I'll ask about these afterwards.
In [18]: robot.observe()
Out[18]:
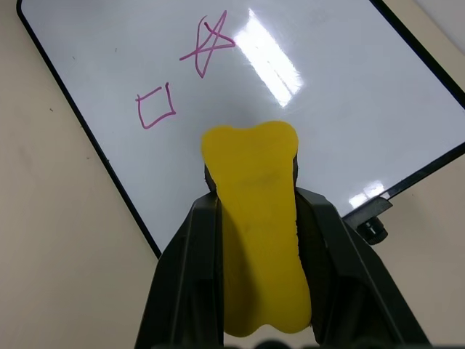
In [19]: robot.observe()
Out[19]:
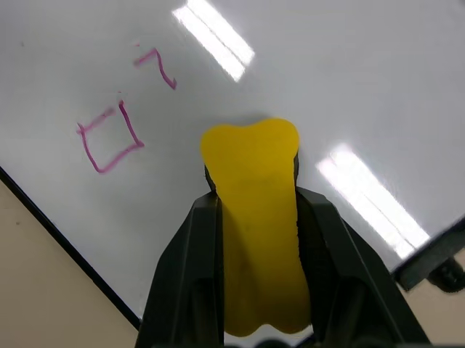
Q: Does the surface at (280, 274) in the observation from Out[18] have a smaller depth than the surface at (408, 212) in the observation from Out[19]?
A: Yes
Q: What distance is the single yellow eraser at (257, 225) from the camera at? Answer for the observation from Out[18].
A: 3.2 in
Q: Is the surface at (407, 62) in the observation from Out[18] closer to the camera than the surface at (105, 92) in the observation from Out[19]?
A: No
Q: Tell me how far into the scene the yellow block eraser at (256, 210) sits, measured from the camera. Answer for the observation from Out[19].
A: 3.3 in
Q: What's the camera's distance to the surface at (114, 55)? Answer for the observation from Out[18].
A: 7.7 in
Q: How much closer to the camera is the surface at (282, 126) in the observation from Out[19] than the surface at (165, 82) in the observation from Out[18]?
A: 3.8 in
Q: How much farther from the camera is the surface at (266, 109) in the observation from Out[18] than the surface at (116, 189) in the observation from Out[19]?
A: 1.7 in
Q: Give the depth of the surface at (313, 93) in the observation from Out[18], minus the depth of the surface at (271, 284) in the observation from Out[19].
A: 3.3 in
